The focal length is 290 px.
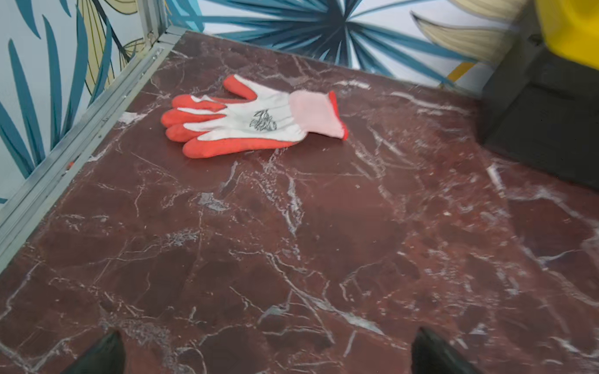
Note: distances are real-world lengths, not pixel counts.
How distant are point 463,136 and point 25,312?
1.691 ft

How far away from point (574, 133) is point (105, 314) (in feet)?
1.672

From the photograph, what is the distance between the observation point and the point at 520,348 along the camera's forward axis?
27.7 centimetres

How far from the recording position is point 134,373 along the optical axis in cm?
20.1

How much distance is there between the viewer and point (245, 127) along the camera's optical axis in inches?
13.18

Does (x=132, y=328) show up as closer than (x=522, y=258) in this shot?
Yes

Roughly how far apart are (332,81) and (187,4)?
0.904ft

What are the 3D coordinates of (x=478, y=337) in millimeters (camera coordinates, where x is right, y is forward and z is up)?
(151, 274, -120)

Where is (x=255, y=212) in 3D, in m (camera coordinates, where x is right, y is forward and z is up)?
(-0.046, 0.294, -0.024)

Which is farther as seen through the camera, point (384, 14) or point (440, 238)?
point (384, 14)

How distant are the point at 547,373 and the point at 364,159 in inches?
9.30

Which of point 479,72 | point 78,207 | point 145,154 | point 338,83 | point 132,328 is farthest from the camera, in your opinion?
point 479,72

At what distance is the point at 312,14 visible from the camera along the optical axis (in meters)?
0.461

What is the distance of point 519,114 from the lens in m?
0.376

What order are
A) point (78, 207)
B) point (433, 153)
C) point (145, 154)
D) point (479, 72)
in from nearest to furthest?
point (78, 207) → point (145, 154) → point (433, 153) → point (479, 72)

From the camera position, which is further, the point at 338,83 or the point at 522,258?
the point at 338,83

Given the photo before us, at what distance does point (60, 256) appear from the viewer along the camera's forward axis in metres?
0.231

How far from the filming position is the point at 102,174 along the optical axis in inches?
11.07

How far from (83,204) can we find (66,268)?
0.193 ft

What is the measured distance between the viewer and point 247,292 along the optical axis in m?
0.250

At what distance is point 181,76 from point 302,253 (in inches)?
11.31

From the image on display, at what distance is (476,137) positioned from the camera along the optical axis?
17.27 inches

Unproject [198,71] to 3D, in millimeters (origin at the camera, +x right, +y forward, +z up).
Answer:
(-148, 405, 158)
